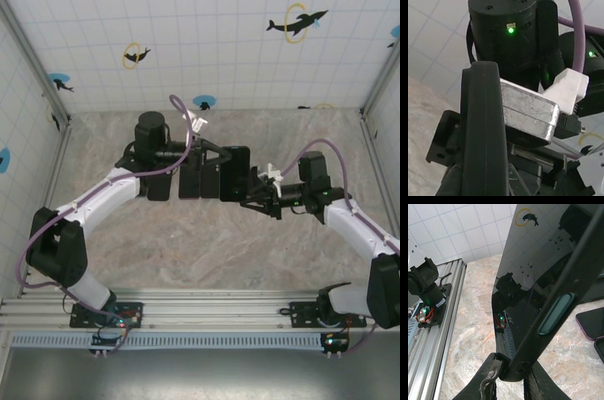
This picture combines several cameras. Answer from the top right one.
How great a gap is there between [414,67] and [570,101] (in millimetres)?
600

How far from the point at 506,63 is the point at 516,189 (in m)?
0.185

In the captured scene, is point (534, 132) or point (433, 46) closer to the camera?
point (534, 132)

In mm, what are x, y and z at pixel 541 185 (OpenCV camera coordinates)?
(27, 66, 241)

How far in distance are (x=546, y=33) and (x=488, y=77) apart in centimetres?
16.3

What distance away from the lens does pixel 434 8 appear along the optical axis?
2.107 feet

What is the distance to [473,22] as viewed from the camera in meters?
0.243

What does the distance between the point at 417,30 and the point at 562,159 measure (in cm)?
53.3

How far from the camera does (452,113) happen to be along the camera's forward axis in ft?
0.743

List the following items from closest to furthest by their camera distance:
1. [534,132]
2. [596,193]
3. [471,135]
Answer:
[471,135]
[534,132]
[596,193]

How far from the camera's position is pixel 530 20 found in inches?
9.29

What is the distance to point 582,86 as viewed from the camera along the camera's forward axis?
0.200m

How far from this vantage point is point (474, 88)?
0.098 metres

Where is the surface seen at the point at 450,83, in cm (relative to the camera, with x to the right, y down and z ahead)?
(-13.8, -3.7, 75.1)

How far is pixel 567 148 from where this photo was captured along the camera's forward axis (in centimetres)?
84.3

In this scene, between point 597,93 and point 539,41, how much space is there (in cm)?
7.5

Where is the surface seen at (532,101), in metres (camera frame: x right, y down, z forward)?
(0.014, 0.001, 0.173)

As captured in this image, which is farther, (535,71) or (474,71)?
(535,71)

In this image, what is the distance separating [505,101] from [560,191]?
0.358 meters

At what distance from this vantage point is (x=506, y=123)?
0.549 ft

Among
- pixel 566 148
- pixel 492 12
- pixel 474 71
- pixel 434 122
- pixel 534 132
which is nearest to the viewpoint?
pixel 474 71

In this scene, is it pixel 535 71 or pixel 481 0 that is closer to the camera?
pixel 481 0

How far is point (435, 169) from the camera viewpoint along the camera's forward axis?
1.691 ft
